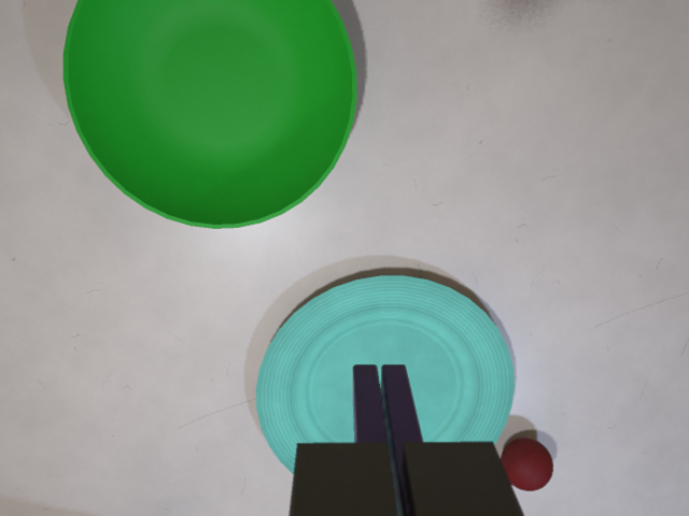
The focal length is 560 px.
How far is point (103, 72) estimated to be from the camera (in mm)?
364

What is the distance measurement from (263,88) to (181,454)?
309 mm

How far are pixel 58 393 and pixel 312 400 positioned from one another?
20.5 cm

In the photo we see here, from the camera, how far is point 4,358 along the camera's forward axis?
44.0 centimetres

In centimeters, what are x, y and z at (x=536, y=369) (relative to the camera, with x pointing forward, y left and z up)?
(47.0, -16.2, -9.4)

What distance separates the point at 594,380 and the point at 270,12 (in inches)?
15.31

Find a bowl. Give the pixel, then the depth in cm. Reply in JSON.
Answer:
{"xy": [211, 102], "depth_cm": 38.7}

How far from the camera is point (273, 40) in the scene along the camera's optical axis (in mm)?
377

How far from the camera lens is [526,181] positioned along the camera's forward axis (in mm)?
421

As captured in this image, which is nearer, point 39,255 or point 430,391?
point 39,255

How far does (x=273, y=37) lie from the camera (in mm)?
377

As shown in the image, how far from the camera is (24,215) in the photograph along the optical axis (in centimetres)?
40.7

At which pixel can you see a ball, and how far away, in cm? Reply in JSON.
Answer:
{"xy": [528, 463], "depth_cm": 45.3}

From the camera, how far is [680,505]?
0.523 meters

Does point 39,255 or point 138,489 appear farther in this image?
point 138,489

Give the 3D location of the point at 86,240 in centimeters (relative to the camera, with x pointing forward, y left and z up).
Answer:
(41.5, 19.2, 1.3)

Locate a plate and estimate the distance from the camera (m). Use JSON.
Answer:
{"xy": [380, 332], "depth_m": 0.447}

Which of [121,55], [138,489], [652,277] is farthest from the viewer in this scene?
[138,489]

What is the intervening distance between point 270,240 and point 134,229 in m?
0.101

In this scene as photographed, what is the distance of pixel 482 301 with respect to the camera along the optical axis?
44.9cm
